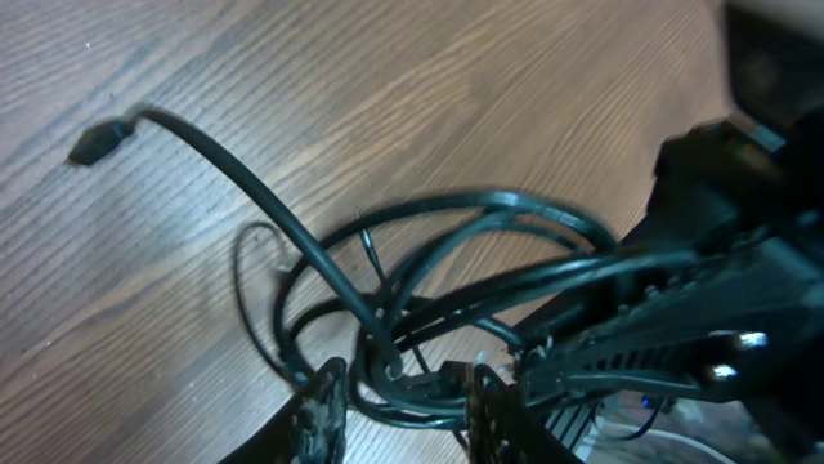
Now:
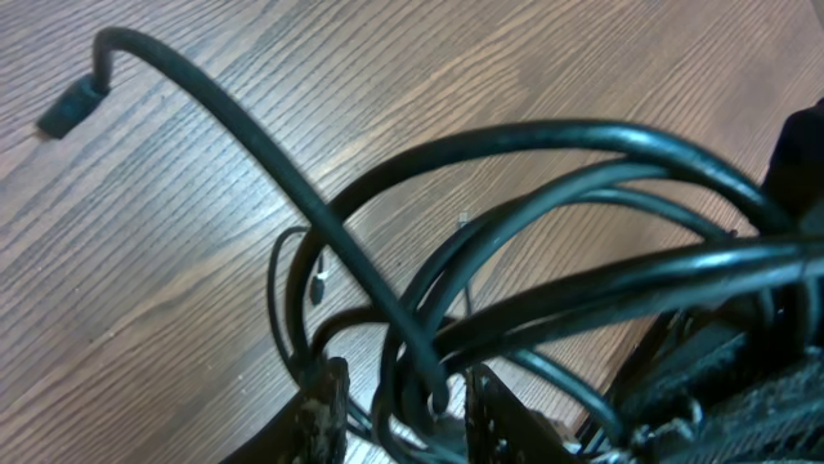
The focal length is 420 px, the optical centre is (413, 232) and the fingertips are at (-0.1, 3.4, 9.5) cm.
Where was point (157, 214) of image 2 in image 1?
[104, 216]
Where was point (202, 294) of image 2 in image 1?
[152, 299]
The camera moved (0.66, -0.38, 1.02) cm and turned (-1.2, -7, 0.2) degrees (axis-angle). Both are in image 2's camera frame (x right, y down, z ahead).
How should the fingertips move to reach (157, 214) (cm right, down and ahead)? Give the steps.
Match in image 1: (104, 216)
Lens distortion: small, but the point shifts too little to triangulate reliably
Depth: about 28.7 cm
Right of the camera: about -17.7 cm
Down from the camera: about -1.3 cm
From the fingertips = (right, down, depth) - fingertips = (-17.7, -1.3, 28.7) - (-0.1, 3.4, 9.5) = (-17.6, -4.7, 19.2) cm
Would the fingertips close on that exact spot? no
